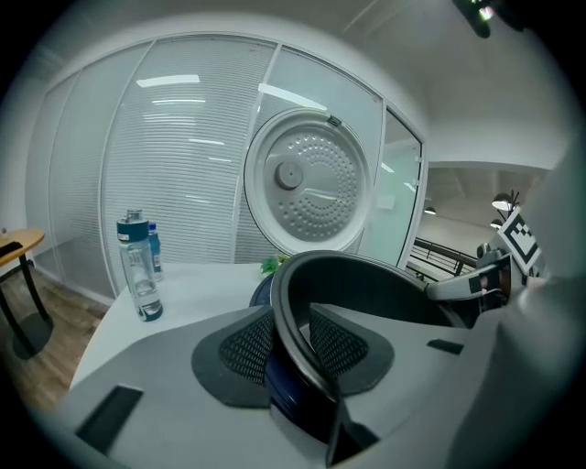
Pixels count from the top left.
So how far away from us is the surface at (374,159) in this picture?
about 104.2 cm
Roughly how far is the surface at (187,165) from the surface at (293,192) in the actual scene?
about 84.6 cm
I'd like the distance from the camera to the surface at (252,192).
about 17.7 cm
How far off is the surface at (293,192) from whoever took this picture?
about 21.4 cm
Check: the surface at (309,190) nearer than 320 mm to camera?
yes
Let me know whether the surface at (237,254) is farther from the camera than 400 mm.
yes
